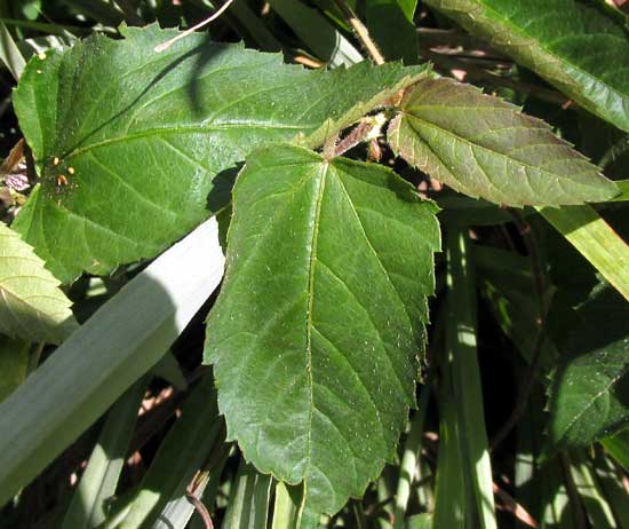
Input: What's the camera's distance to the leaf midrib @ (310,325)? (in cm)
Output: 25.5
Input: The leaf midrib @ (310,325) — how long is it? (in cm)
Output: 8.0
